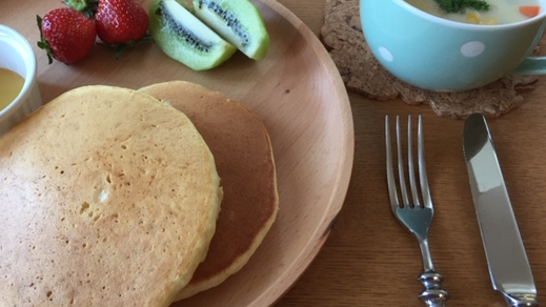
**Guess how far pixel (x=446, y=99) is from the lens. Use inches.**
18.1 inches

**How far is the golden pancake seen at (x=88, y=219) to the strawberry with green leaf seen at (x=120, y=16) in inches?**
5.2 inches

**Distance, the cork coaster seen at (x=393, y=88) to the kiwi slice seen at (x=186, y=35) in inches?**
4.7 inches

**distance from camera to the strawberry with green leaf seen at (x=120, y=16) in inches?**
18.7 inches

